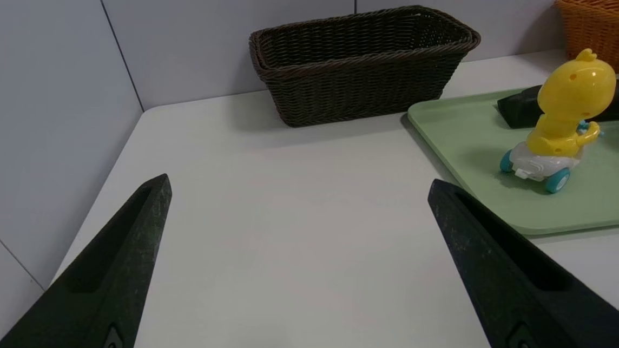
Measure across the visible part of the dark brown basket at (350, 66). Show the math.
Real size ≈ 26.3 cm
Edges: (262, 80), (472, 48)
Size in pixels = sqrt((472 - 262)^2 + (80 - 48)^2) = 212 px
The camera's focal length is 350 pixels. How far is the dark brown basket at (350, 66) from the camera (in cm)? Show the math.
Distance from the camera = focal length * real size / size in pixels = 350 * 26.3 / 212 = 43.4 cm
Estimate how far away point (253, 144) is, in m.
0.500
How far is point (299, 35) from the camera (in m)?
0.576
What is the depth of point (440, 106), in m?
0.502
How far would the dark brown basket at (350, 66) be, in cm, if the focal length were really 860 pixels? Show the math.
Distance from the camera = focal length * real size / size in pixels = 860 * 26.3 / 212 = 106.7 cm
